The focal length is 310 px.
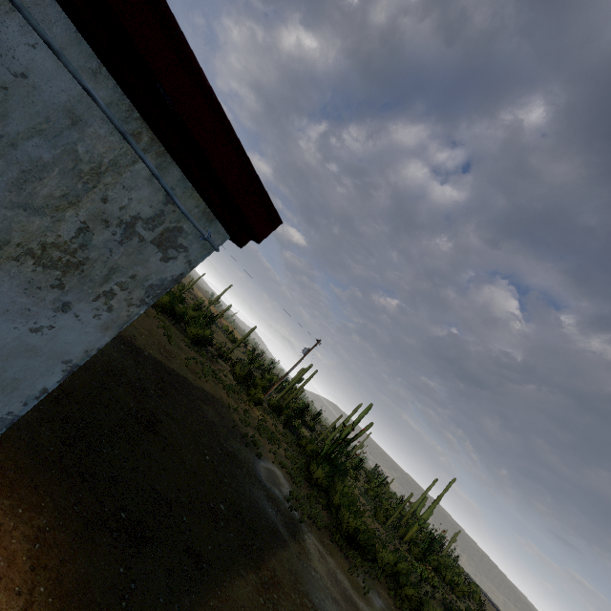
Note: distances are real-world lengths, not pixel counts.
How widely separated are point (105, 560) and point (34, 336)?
17.9ft

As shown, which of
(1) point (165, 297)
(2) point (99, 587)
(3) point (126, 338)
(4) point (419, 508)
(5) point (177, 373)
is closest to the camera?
(2) point (99, 587)

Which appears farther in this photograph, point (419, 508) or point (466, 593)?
point (466, 593)

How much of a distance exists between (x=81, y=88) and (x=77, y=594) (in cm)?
587

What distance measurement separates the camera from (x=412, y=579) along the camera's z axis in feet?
79.8

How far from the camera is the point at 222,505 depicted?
904 cm

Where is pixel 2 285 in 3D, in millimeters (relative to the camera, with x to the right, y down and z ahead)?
(-1092, -71, 1101)

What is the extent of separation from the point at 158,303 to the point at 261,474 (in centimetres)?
1394

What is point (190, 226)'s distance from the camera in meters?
1.42

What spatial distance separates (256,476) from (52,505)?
10063 mm

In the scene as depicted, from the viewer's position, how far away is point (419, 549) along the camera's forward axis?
1356 inches

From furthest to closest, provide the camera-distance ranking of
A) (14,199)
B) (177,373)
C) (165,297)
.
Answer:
(165,297)
(177,373)
(14,199)

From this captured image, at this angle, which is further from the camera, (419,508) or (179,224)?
(419,508)

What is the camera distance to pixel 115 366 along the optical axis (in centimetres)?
1002

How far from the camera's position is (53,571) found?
396cm

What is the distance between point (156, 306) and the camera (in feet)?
72.3

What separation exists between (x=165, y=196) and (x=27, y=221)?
0.47 m

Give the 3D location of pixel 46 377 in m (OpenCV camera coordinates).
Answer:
(-1.15, 0.32, 1.35)

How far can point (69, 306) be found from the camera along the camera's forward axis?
1270 mm

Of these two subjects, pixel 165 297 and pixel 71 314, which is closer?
pixel 71 314

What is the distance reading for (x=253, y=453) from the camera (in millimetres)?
15812

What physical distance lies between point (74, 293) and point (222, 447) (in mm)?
13072

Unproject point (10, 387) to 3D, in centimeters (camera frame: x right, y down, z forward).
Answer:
(-124, 34, 128)
